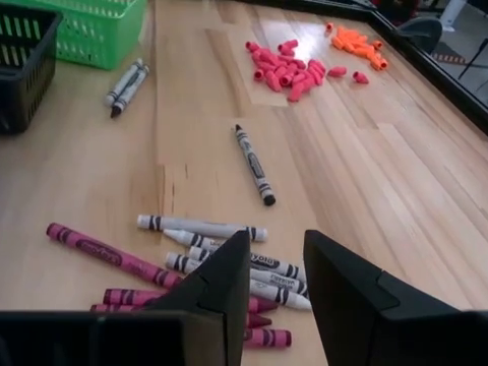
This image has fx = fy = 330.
1. Report fingertip-to-single dark crayon range. In centimetres, please. Return JSON.
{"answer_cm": 15.7}
